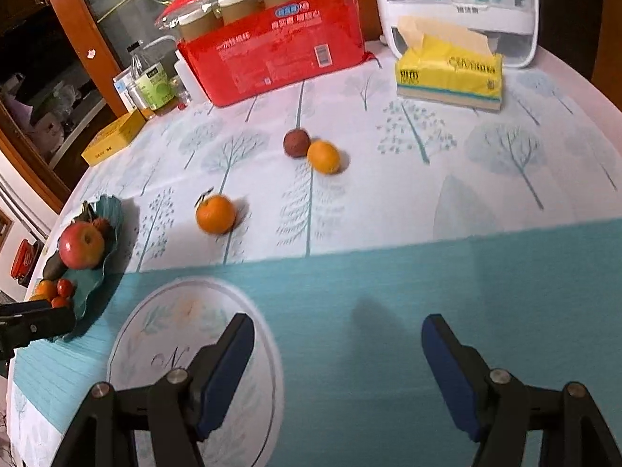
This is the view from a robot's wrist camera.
Prompt: If objects are stored in an array ordered by image column, with index 0 at the left, which gets the last index: the apple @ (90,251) or the smaller smooth yellow-orange fruit @ (322,153)?
Response: The smaller smooth yellow-orange fruit

Prompt: If you widened the canvas to add room next to the smaller orange fruit @ (214,213) on the side away from the apple, which edge would you extend, left or right?
Response: Right

Prompt: Which way should the camera turn, right or left, for the smaller orange fruit @ (214,213) to leave the frame before whatever is at the centre of the current view does?
Response: Right

